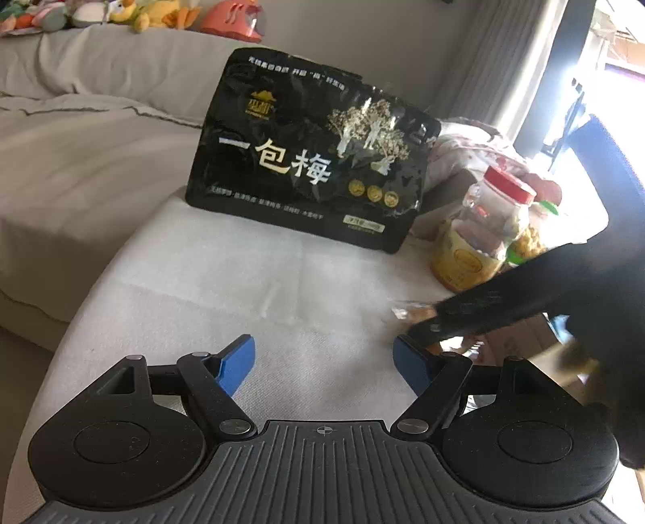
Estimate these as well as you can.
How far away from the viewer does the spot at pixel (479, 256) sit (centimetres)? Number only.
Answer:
30.1
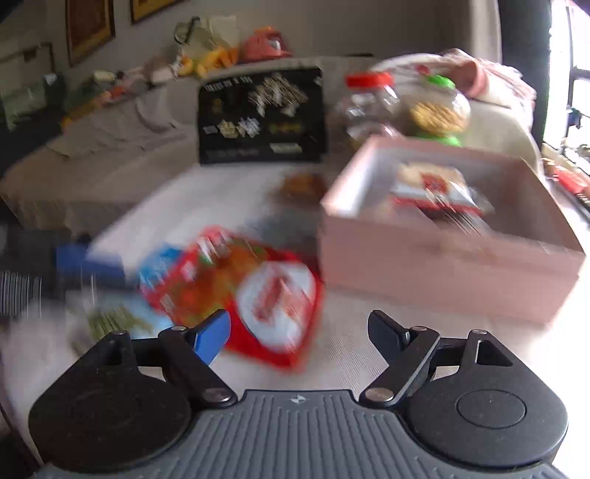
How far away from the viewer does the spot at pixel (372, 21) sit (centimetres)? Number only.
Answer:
83.1
